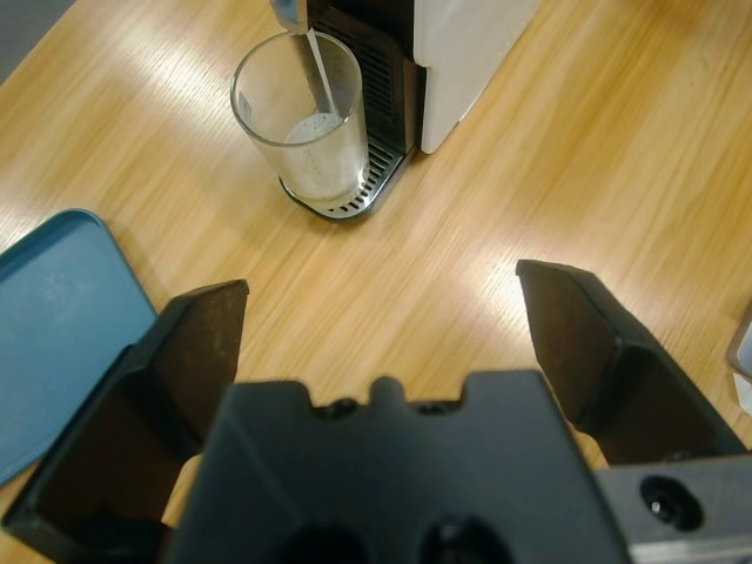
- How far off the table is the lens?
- The camera is at 10.8 inches.
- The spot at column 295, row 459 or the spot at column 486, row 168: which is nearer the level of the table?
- The spot at column 486, row 168 is lower.
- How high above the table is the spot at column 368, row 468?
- It's 8.9 inches up.
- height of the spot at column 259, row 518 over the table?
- Its height is 9.0 inches.
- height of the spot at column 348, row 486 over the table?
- Its height is 8.9 inches.
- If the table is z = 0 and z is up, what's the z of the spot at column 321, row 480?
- Its height is 8.9 inches.
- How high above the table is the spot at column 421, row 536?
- Its height is 9.1 inches.
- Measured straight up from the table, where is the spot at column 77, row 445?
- It's 8.5 inches up.
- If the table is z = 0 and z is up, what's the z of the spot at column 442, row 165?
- It's 0.0 inches up.
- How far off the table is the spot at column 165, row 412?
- Its height is 7.7 inches.
